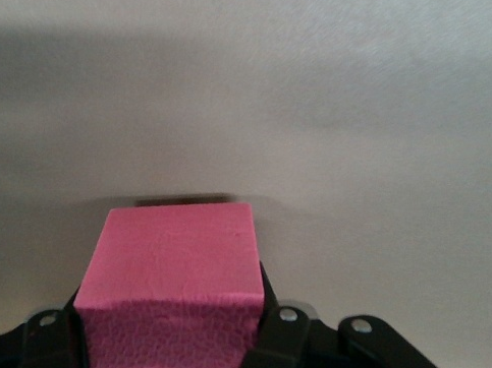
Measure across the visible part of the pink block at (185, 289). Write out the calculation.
Actual size ≈ 5.4 cm
Edges: (79, 289), (262, 289)
Apparent size = 262 - 79 = 183 px
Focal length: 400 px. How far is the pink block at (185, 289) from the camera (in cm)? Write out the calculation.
Distance from the camera = focal length · actual size / apparent size = 400 · 5.4 / 183 = 11.8 cm
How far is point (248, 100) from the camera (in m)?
0.171
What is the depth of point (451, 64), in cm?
16.4
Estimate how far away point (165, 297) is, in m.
0.112
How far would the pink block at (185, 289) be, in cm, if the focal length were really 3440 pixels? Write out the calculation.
Distance from the camera = focal length · actual size / apparent size = 3440 · 5.4 / 183 = 101.5 cm
